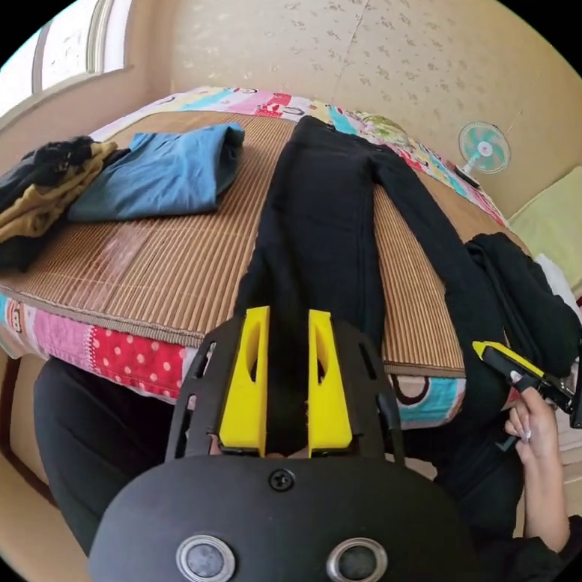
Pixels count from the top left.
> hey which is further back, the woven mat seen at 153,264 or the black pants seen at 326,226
black pants
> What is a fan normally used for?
Moving air to cool people
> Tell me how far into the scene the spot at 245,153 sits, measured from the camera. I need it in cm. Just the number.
45.4
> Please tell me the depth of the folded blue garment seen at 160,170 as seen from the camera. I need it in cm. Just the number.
32.2
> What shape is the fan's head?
The fan's head is round.
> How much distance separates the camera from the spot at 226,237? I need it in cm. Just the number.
28.1
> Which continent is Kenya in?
Kenya is in Africa.
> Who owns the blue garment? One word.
Unknown
